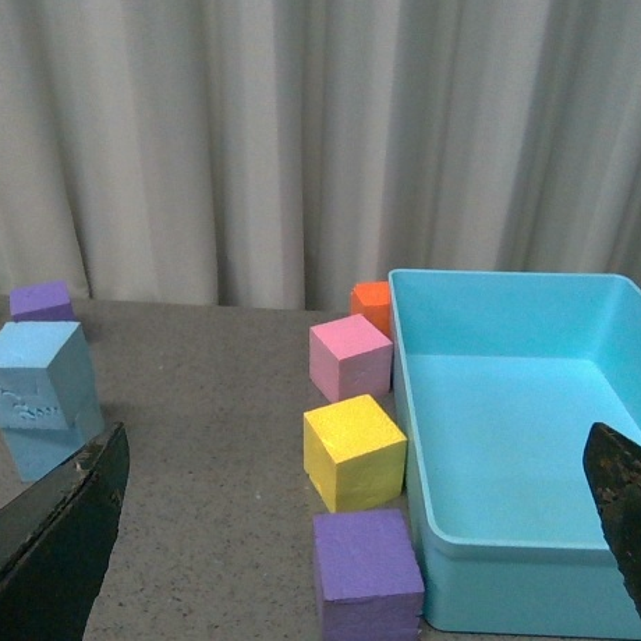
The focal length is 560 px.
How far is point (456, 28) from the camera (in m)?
0.585
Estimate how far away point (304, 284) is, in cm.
73.0
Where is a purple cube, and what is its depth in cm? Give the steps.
Location: (368, 570)
Endpoints: (315, 580), (419, 573)
Apparent size = √((419 − 315)² + (580 − 573)²) = 104 px
Actual size ≈ 6.1 cm
Distance = focal length × actual size ÷ apparent size = 560 × 6.1 ÷ 104 = 32.8 cm
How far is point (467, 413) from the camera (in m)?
0.526
